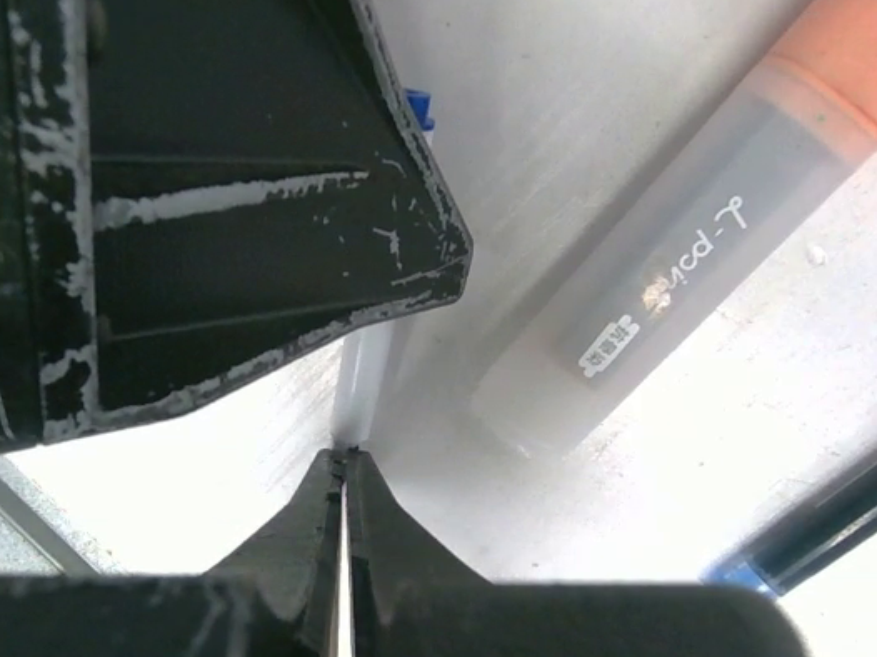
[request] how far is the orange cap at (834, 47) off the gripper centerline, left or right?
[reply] Should be 7.5 centimetres to the right.
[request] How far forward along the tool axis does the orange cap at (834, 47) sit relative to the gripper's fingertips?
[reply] The orange cap at (834, 47): 2.2 centimetres.
